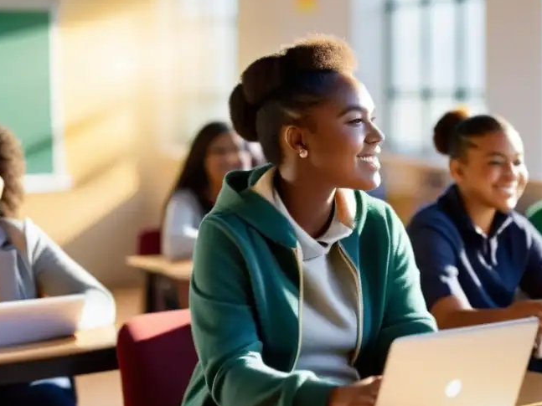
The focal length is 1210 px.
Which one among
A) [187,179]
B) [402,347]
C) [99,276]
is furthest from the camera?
[99,276]

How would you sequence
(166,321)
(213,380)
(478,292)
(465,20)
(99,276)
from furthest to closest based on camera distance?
(99,276)
(465,20)
(478,292)
(166,321)
(213,380)

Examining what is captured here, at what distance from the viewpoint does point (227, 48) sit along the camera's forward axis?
8.55m

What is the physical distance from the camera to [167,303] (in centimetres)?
507

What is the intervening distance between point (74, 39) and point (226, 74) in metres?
1.15

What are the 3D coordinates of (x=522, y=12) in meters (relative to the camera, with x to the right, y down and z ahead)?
(1.21, -0.92, 5.76)

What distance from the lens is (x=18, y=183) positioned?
3483 mm

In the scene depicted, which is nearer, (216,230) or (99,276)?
(216,230)

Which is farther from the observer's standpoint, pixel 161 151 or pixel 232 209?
pixel 161 151

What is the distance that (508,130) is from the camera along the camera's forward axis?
323 cm

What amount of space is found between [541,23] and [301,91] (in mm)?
3664

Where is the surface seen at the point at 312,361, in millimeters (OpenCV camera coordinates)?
(78, 294, 2256)

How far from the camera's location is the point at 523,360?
6.31 feet

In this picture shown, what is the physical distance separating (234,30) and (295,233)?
632cm

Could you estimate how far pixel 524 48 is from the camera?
5.76 metres

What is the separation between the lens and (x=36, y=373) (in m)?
2.91

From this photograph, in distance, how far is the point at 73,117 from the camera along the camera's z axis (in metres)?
8.78

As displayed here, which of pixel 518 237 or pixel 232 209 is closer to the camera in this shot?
pixel 232 209

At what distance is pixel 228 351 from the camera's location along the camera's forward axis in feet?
6.91

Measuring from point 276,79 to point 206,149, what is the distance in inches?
124

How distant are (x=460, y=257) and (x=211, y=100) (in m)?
5.84

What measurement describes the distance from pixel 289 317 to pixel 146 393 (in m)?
0.41

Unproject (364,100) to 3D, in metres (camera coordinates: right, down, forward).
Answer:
(0.18, -0.19, 2.26)
